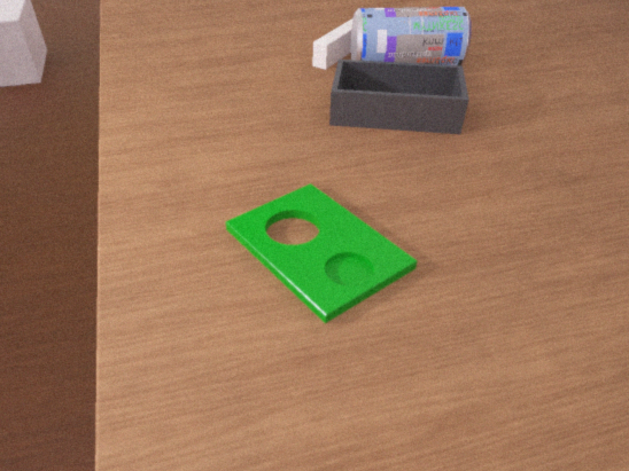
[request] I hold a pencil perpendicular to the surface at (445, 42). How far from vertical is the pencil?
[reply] 75 deg
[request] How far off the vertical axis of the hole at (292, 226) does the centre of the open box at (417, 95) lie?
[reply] 222 mm
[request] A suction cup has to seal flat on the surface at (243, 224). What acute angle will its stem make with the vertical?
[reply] 0 deg
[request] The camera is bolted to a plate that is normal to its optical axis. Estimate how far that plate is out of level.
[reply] 50 deg
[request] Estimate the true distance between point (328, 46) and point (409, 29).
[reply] 93 mm
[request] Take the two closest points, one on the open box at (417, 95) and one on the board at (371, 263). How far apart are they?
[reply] 113 mm
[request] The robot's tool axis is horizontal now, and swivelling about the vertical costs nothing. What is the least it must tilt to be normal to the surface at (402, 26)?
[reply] 45 deg
